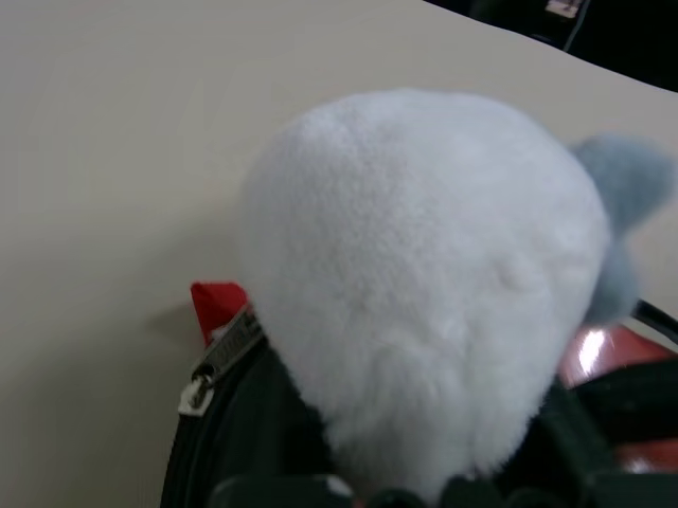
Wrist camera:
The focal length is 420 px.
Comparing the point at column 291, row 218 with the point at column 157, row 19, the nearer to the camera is the point at column 291, row 218.
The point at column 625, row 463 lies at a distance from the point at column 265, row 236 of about 64 millimeters.
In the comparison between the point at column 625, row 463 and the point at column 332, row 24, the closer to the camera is the point at column 625, row 463.
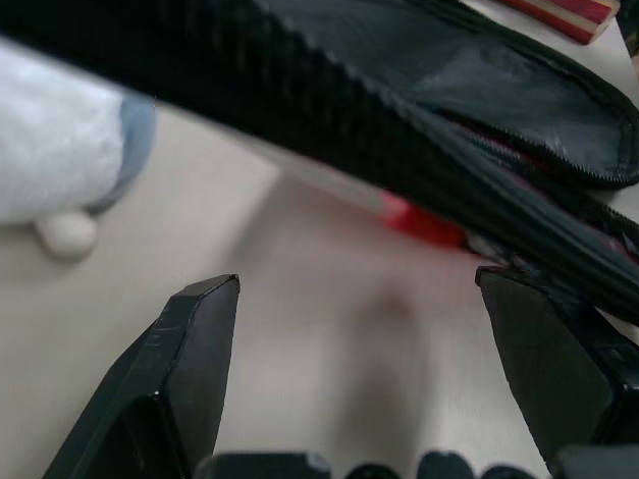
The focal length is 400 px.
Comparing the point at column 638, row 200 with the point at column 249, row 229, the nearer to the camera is the point at column 249, row 229.
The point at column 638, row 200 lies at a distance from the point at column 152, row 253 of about 198 millimeters.
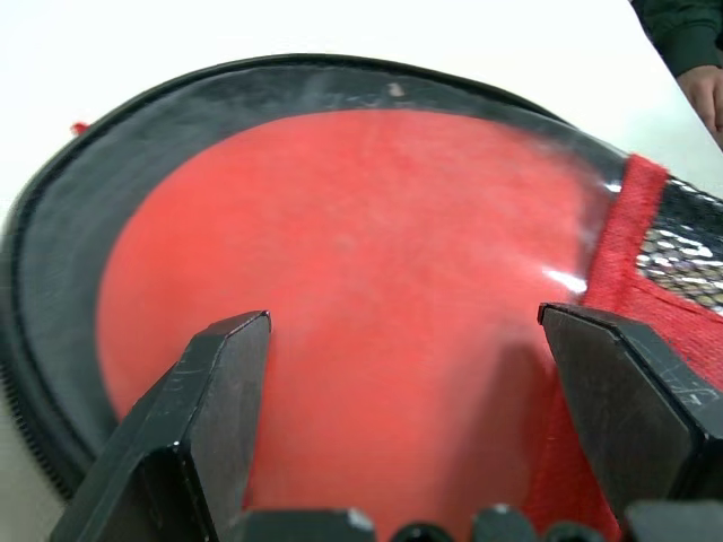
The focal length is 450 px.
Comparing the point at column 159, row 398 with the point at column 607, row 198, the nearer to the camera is the point at column 159, row 398.
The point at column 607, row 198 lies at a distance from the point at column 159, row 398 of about 144 millimeters.
